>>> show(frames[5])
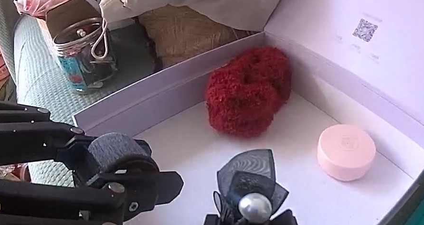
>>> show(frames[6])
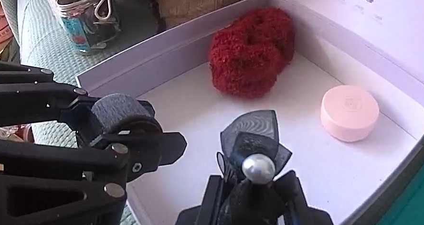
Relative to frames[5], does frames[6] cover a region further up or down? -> down
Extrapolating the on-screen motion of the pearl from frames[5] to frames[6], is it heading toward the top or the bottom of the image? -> the top
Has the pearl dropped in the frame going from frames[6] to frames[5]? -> yes
